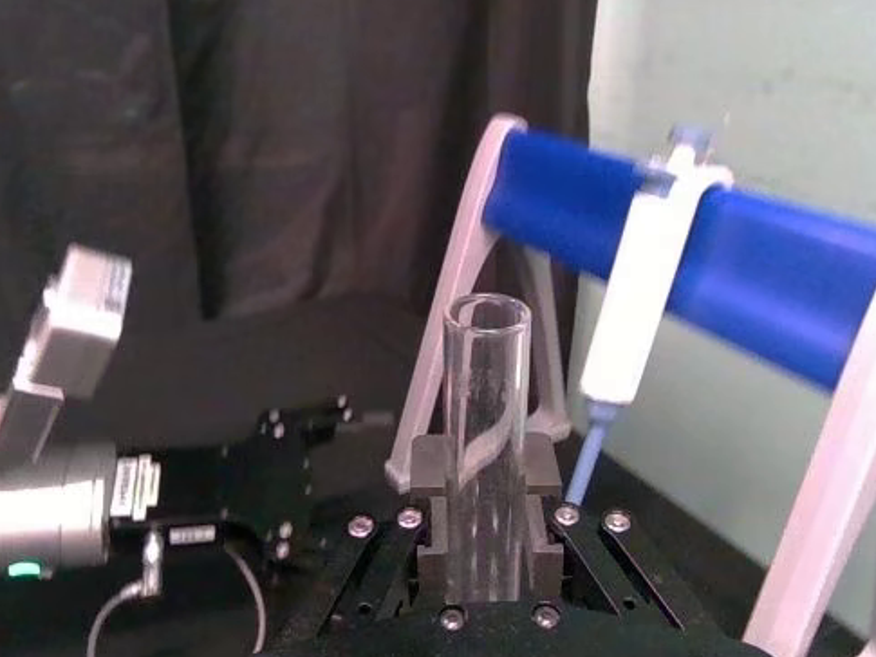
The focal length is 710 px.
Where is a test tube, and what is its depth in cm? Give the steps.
Pixel: (470, 482)
Edge pixels: (448, 449), (522, 449)
Size in pixels = 522 - 448 = 74 px
Real size ≈ 1.5 cm
Depth = focal length · real size / size in pixels = 710 · 1.5 / 74 = 14.4 cm
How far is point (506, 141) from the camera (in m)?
0.482
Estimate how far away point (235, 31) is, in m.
0.718
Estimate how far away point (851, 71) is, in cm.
65.3
